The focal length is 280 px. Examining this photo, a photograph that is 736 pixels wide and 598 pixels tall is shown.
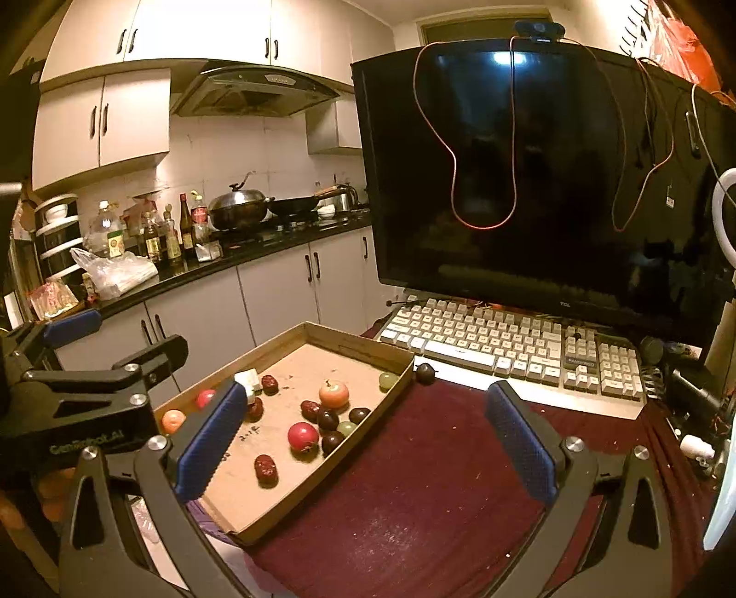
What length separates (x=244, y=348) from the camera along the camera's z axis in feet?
3.51

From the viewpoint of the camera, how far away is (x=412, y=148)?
40.6cm

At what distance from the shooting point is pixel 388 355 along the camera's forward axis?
38.3 cm

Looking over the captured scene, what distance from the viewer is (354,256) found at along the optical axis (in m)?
1.54

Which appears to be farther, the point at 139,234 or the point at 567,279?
the point at 139,234

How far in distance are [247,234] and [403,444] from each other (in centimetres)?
128.4

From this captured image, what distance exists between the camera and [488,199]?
384mm

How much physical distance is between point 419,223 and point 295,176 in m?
1.51

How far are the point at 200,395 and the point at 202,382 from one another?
2.3 centimetres

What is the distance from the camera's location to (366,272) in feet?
5.42

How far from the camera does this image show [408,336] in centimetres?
42.7

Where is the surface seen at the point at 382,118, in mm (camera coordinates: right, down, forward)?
(31, -311, 403)

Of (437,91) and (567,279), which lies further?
(567,279)

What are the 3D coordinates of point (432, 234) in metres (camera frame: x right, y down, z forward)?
(0.115, -0.118, 0.467)

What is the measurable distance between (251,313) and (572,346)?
3.484 feet

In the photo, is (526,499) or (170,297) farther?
(170,297)

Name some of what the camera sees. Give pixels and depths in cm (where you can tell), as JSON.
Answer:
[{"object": "green grape", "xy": [388, 380]}, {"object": "maroon cloth", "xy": [414, 497], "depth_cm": 21.1}, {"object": "peach-coloured apple", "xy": [334, 393], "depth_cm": 31.2}, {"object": "big dark monitor", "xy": [543, 175], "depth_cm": 31.6}, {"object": "shallow cardboard tray", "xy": [299, 477]}, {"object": "white keyboard", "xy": [511, 347], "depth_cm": 37.2}]

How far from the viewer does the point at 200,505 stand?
0.18 meters
